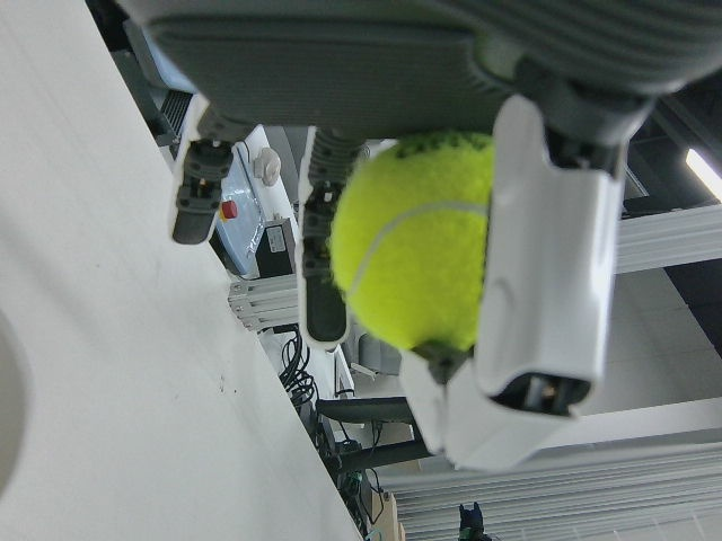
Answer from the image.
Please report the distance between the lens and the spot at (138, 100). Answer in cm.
about 54.7cm
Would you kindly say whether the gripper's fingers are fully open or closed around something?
Closed around something
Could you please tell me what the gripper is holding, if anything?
The gripper is holding a yellow-green tennis ball.
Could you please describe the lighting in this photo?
Bright indoor lighting
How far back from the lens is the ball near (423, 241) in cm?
about 10.9cm
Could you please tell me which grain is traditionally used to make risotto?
Short-grain rice, such as Arborio
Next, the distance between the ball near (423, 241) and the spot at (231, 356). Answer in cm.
about 57.8cm
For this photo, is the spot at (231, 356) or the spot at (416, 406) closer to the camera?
the spot at (416, 406)
